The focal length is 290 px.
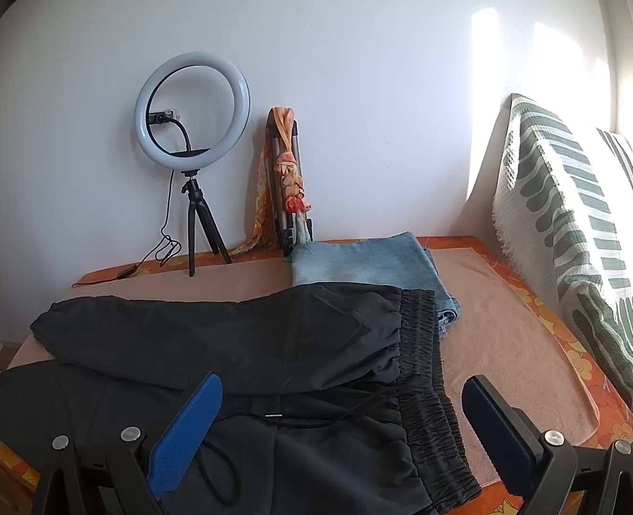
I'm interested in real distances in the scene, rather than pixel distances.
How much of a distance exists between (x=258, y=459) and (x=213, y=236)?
494mm

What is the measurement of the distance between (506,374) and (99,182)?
0.97m

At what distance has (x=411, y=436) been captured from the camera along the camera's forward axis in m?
0.25

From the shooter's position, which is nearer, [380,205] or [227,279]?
[227,279]

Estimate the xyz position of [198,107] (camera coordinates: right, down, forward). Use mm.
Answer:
(-272, -346, 567)

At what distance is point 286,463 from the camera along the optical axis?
23.8 centimetres

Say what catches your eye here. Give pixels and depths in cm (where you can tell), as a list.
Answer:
- scarf-wrapped stand (285,178): 56.1 cm
- tripod (193,111): 57.0 cm
- loose drawstring (273,416): 29.4 cm
- bed (516,320): 41.1 cm
- green-patterned cushion (596,244)

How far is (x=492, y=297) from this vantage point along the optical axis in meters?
0.47

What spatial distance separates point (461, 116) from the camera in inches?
23.61

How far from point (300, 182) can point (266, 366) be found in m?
0.37

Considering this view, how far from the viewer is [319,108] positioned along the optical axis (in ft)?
1.94

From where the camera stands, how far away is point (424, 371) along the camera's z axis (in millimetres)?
319

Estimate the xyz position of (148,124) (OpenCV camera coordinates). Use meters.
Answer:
(-0.365, -0.294, 0.511)

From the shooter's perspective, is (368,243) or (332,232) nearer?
(368,243)

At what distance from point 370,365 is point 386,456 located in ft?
0.36

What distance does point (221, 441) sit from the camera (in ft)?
0.86

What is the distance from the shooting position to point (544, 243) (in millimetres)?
515

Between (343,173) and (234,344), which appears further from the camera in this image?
(343,173)
